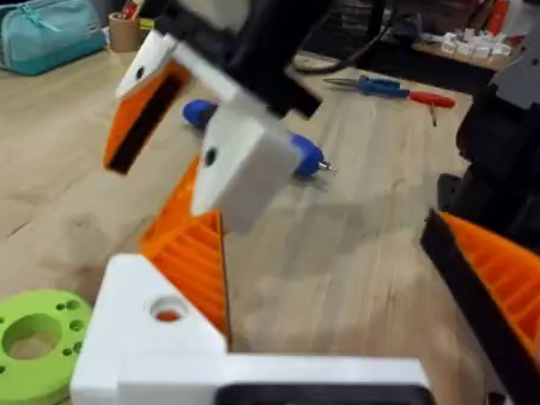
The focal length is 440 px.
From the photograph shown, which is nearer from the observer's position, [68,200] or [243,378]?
[243,378]

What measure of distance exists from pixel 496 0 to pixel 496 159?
74.49 inches

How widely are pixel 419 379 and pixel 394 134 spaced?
64.5 cm

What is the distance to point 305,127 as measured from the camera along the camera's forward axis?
2.191 feet

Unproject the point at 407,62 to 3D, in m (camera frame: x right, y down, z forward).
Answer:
(0.541, -0.554, 1.798)

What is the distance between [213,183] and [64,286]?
0.655ft

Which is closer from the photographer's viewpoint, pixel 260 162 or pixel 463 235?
pixel 463 235

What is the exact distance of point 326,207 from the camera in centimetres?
50.0

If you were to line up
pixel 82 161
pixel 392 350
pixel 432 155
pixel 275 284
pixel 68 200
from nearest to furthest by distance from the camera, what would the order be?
pixel 392 350 → pixel 275 284 → pixel 68 200 → pixel 82 161 → pixel 432 155

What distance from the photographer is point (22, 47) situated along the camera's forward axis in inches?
25.32

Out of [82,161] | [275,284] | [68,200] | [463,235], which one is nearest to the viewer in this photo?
[463,235]

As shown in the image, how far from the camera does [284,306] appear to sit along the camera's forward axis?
370mm

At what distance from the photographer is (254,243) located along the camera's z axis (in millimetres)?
428

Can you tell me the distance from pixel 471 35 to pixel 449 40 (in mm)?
146

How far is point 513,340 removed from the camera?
12.4cm

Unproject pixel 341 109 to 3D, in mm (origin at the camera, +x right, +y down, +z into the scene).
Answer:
(119, -156, 749)

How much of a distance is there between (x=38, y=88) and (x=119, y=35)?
0.238m

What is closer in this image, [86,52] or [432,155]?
[432,155]

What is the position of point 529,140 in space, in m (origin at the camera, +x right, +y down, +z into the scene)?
(0.208, -0.050, 0.377)

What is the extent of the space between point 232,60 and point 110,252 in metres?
0.242

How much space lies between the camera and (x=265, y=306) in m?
0.366

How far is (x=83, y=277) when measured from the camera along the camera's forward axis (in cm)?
35.2

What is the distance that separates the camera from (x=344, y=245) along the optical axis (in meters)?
0.451
